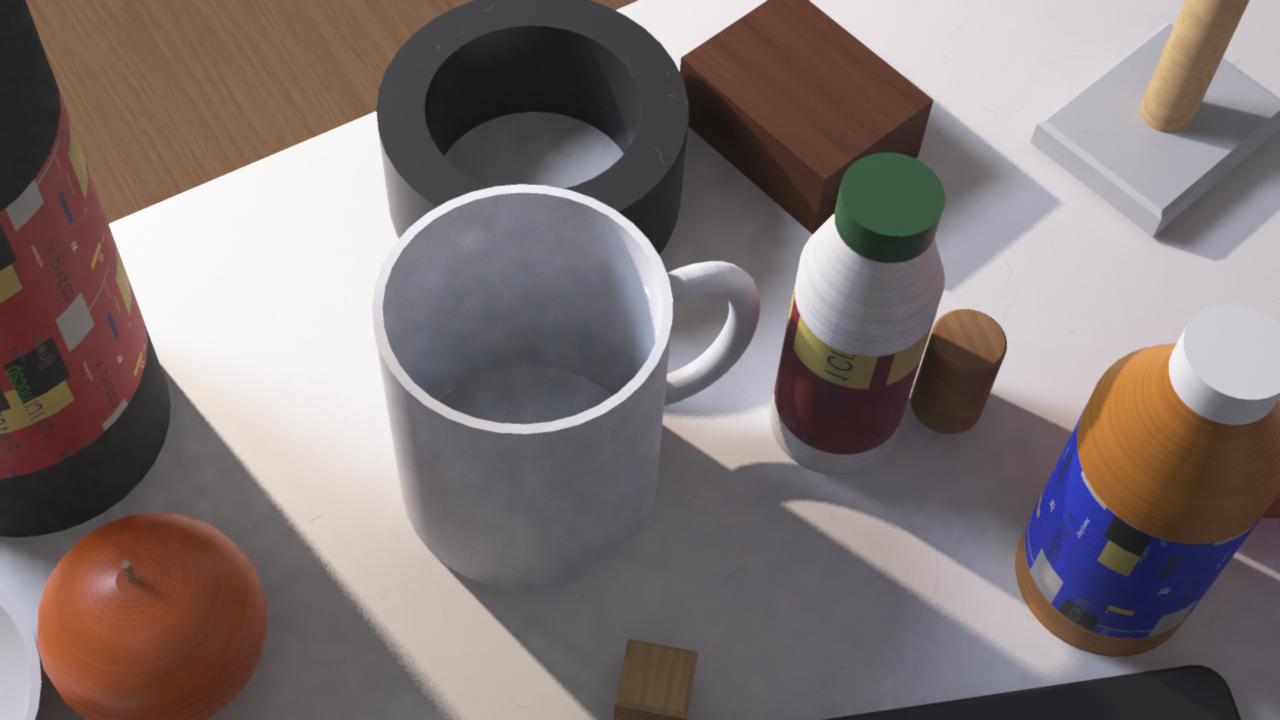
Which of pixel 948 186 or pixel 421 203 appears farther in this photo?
pixel 948 186

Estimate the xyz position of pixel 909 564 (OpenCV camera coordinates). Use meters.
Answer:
(0.089, 0.068, 0.575)

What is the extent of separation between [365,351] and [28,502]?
0.12 metres

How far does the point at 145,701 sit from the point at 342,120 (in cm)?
143.7

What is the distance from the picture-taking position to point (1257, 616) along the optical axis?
1.869ft

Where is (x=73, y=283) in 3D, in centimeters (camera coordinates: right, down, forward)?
(-16.0, -2.2, 49.1)

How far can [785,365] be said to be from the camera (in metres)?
0.56

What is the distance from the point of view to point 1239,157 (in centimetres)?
66.3

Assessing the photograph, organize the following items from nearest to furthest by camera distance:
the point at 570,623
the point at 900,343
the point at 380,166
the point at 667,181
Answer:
the point at 900,343 → the point at 570,623 → the point at 667,181 → the point at 380,166

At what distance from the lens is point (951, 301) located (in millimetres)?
632

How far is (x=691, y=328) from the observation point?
0.62m

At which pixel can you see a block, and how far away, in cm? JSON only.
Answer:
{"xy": [655, 682], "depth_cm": 52.6}

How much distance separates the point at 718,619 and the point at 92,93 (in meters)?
1.50

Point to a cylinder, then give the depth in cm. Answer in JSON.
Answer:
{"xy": [958, 371], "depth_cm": 56.8}

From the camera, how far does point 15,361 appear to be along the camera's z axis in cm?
49.1

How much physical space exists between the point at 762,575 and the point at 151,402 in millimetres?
208

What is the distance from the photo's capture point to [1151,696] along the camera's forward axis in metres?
0.54

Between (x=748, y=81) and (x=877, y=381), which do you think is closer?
(x=877, y=381)

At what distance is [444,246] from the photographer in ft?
1.74
